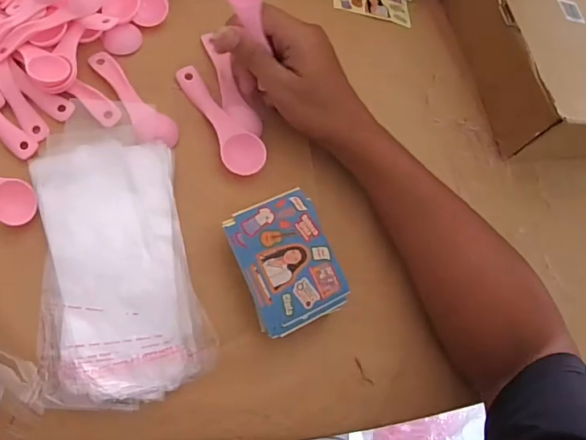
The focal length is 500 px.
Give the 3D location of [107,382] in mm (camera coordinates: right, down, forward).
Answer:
(-122, 115, 311)

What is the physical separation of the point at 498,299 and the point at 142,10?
394 mm

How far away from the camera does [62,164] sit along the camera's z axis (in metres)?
0.347

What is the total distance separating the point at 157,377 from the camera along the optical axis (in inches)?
12.84

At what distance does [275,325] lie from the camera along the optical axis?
355 mm

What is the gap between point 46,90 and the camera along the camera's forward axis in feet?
1.181

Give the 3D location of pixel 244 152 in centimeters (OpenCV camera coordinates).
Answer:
(-3.9, -5.5, 39.6)

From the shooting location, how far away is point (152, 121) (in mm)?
385

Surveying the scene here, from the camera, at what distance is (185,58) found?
0.420m

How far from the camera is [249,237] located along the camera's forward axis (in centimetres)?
36.7

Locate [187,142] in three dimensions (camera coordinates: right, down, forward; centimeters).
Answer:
(-8.7, -6.4, 39.8)

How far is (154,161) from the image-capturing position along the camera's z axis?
1.218ft

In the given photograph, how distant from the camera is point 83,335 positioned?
1.051ft

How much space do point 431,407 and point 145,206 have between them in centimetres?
29.5

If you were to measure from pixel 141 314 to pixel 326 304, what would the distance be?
0.136 meters

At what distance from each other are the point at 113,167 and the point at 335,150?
0.178 meters
